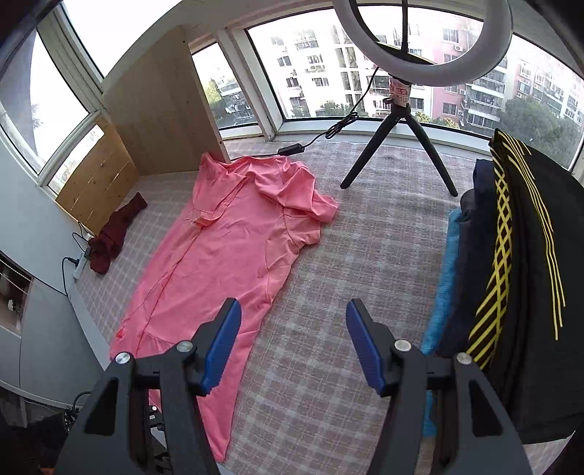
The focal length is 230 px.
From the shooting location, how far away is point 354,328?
0.308 feet

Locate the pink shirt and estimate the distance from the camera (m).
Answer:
(233, 249), 0.400 m

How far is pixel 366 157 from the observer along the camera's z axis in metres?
0.347

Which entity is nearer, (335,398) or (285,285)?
(335,398)

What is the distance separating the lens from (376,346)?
0.072 meters

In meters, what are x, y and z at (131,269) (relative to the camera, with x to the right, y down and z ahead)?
(-0.419, 0.069, 0.473)

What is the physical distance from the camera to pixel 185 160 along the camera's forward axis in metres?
0.591

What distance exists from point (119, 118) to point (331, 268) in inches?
34.06

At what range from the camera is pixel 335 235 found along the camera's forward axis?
35.6 cm

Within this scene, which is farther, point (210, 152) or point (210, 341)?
point (210, 152)

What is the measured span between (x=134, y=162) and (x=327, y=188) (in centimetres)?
81.2

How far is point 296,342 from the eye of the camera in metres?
0.286

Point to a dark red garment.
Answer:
(112,234)

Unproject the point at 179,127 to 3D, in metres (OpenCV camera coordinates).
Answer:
(-0.307, -0.313, 0.492)

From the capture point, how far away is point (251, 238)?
0.401 metres

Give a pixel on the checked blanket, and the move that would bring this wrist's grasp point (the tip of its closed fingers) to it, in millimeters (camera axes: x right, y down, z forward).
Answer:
[365,255], offset (107, -18, 194)

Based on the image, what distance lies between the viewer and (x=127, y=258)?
0.505 m

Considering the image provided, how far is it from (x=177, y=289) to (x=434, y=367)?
43.7cm

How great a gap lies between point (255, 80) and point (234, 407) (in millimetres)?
656

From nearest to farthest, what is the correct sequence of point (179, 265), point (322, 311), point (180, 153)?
1. point (322, 311)
2. point (179, 265)
3. point (180, 153)
